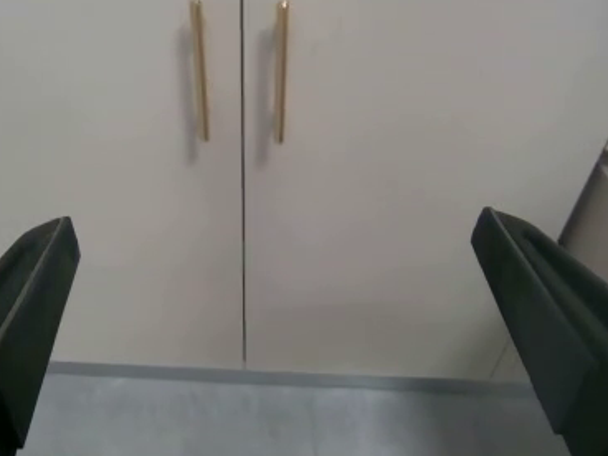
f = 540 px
In this picture, how far from the camera is pixel 428,384 (metres)? Round it. 1.00 meters.
How far would I have to move to get from pixel 285,255 to pixel 428,384 in a straight line (metres)? Round it. 0.45 meters.
I'd like to know the distance between pixel 124,248 and pixel 104,32. [metres] Round it. 0.29 meters.
Camera-to-pixel 104,32 range (metres)? Round it. 0.52 meters.
Check: pixel 285,255 nearer than 0.98 meters to camera? Return a boolean. True
